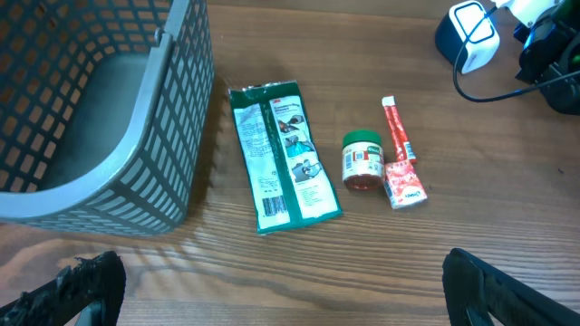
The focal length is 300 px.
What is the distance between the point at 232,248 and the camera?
458 mm

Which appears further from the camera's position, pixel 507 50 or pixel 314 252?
pixel 507 50

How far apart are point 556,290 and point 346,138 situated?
0.39 m

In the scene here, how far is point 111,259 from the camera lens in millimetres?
80

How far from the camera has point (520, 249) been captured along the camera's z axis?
1.542ft

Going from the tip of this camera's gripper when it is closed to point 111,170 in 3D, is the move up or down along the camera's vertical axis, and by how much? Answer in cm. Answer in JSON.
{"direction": "up", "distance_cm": 2.9}

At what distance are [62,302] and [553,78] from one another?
52.6cm

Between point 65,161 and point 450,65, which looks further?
point 450,65

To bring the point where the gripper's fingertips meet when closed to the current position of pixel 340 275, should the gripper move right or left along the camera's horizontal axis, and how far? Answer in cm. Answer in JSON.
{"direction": "right", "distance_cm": 7.6}

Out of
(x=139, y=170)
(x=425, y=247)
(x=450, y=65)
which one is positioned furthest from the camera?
(x=450, y=65)

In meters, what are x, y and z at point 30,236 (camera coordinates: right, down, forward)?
(-0.410, 0.115, 0.458)

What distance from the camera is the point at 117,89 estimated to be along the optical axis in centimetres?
56.0

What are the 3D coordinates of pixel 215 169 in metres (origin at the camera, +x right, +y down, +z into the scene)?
(-0.133, 0.011, 0.517)

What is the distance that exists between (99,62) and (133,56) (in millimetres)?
64

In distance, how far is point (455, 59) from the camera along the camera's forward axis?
2.044 feet

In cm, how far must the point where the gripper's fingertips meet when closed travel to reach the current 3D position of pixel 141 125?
17.4

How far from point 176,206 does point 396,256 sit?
0.34m

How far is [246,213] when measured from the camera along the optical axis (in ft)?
1.58

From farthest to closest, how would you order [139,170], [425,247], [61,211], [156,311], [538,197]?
[538,197] → [425,247] → [156,311] → [139,170] → [61,211]

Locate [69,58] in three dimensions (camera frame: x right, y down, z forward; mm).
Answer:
(-389, -185, 511)

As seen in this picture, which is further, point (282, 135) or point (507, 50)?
point (507, 50)

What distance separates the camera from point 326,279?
442mm

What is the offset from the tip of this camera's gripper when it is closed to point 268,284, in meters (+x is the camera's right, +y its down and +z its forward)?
(-0.032, 0.147, 0.341)

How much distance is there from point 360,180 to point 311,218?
0.324 feet

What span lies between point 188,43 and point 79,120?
320mm

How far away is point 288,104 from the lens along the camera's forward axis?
1.846ft

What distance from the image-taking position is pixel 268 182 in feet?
1.62
